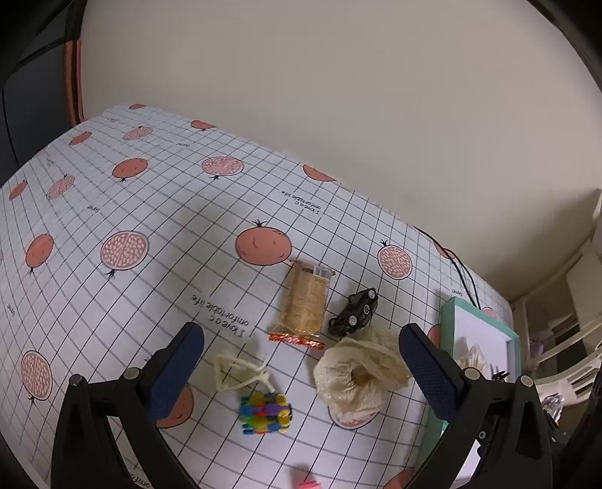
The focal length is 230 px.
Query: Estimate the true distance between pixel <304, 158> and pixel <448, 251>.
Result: 37.1 cm
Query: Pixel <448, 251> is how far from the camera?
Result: 40.4 cm
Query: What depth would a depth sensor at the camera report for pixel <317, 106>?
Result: 39.0 cm
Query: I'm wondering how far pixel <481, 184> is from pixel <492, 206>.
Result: 5.9 cm
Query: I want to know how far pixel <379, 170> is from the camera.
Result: 43.3 cm
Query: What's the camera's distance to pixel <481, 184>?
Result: 33.9 cm
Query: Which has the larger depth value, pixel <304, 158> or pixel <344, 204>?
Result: pixel <304, 158>
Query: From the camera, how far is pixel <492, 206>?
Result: 35.2 cm
